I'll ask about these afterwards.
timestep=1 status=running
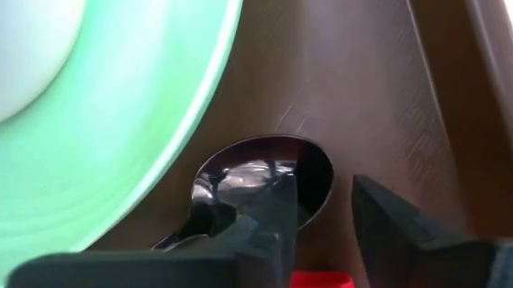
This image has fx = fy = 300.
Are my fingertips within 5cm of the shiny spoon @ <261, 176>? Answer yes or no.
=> yes
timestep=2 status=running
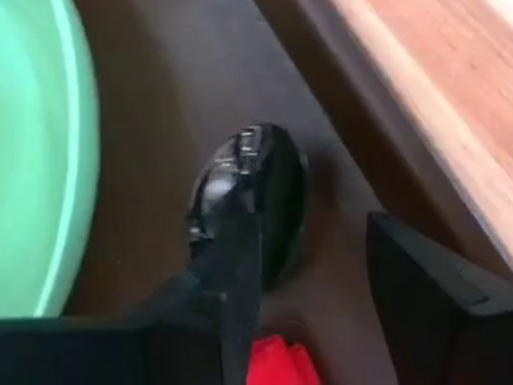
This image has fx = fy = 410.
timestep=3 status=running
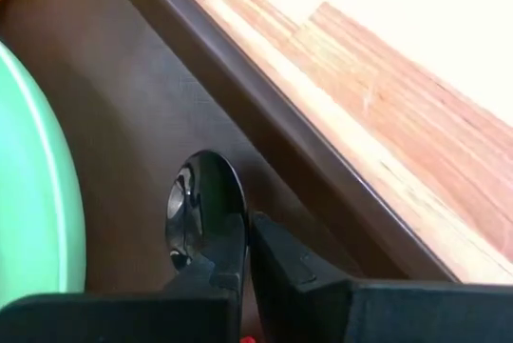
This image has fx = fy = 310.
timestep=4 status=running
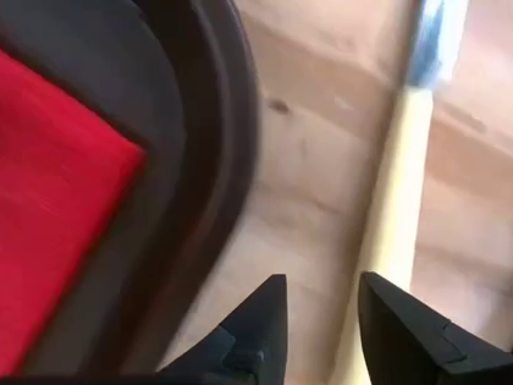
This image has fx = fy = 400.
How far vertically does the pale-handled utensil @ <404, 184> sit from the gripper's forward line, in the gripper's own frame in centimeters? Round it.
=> up: 2cm
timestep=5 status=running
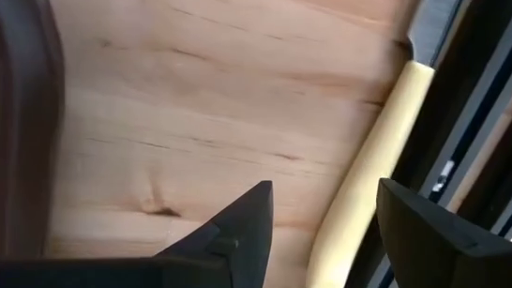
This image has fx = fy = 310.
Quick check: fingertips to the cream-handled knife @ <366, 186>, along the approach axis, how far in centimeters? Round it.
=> 2cm
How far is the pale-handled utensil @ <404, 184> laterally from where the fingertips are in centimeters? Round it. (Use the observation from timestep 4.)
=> right: 3cm
